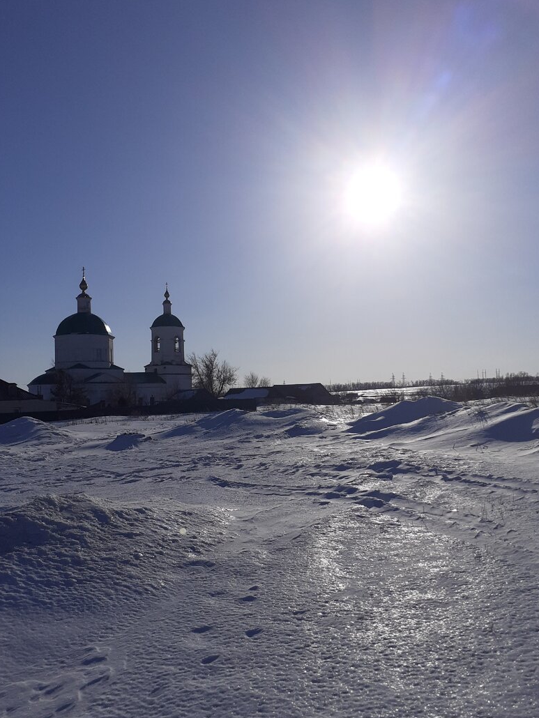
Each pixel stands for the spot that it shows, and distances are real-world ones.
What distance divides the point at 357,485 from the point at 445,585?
478 centimetres

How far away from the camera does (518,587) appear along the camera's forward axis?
456cm

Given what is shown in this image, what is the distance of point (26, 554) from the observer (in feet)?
18.5

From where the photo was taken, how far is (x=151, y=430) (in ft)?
79.8

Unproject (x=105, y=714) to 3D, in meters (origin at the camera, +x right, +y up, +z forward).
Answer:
(-0.89, -1.94, 3.21)

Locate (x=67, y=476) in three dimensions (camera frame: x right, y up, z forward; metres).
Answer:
(-4.36, -2.55, 12.69)

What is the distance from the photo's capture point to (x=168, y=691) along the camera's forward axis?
341cm

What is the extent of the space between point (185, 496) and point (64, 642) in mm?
5099

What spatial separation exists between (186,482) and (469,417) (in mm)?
8419

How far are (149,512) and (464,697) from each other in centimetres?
460

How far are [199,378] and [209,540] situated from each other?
2382 inches

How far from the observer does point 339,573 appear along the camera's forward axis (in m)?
5.17

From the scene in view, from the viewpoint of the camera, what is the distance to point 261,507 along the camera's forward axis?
8.35m

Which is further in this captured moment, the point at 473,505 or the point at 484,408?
the point at 484,408

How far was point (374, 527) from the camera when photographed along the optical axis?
676 cm

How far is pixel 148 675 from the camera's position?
360 cm

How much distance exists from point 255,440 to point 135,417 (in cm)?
1970

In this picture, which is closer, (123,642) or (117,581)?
(123,642)

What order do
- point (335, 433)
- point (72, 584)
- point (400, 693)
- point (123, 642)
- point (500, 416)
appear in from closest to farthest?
1. point (400, 693)
2. point (123, 642)
3. point (72, 584)
4. point (500, 416)
5. point (335, 433)

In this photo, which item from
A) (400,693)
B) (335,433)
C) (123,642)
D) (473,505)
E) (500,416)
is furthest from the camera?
(335,433)

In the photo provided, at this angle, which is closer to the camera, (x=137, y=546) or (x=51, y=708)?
(x=51, y=708)

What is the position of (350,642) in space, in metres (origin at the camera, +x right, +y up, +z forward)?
(0.52, -1.83, 3.83)

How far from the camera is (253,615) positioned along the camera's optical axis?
437 cm
